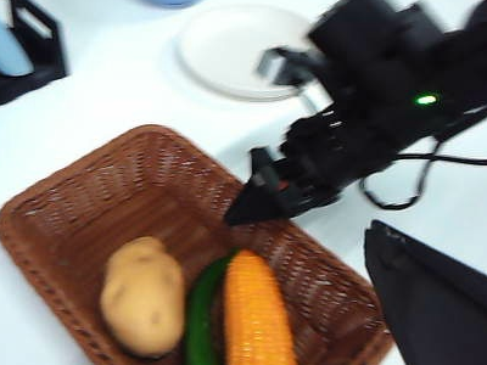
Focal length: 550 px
(1) What sign is the tan potato near (144, 295)'s horizontal offset from centre if leftward counts as positive, negative or positive?
Solution: Positive.
(2) Switching this landscape shot to portrait by rotating it 90 degrees to the left, is the tan potato near (144, 295) below or above the orange corn near (259, 336)?
Solution: Below.
